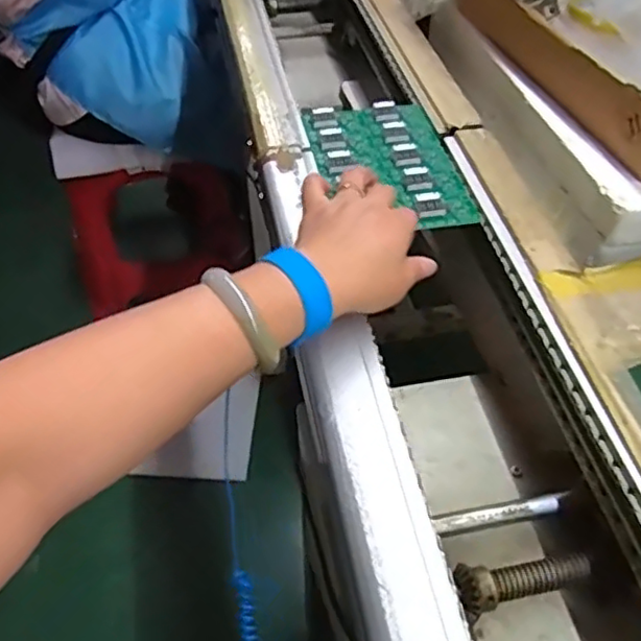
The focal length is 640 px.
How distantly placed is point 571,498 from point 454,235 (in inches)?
11.24

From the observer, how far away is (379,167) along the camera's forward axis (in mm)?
608

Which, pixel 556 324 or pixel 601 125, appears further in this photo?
pixel 601 125

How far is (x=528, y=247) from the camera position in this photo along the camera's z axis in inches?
20.19

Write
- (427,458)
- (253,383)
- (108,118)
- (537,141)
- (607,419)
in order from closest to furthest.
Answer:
1. (607,419)
2. (427,458)
3. (537,141)
4. (108,118)
5. (253,383)

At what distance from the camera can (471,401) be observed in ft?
1.845

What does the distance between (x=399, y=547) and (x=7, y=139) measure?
2.142 m

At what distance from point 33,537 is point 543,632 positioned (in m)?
0.339

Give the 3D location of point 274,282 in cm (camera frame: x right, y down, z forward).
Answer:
(-2.8, -2.3, 38.1)

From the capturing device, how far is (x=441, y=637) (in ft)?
1.065

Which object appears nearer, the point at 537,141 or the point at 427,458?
the point at 427,458

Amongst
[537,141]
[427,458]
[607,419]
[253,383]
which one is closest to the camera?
[607,419]

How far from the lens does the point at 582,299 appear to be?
0.476 metres

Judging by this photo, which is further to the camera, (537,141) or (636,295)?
(537,141)

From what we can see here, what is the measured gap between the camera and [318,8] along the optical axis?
3.464 ft

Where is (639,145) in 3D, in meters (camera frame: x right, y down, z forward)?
(0.250, -0.137, 0.504)

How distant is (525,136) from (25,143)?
1915mm

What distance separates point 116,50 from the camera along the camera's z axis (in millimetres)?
1079

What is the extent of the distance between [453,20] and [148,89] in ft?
1.827

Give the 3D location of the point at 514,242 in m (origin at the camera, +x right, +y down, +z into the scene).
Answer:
(0.157, -0.063, 0.522)

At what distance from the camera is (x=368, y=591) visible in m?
0.342

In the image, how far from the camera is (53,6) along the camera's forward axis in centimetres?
104.5

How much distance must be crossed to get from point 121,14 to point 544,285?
3.104 ft
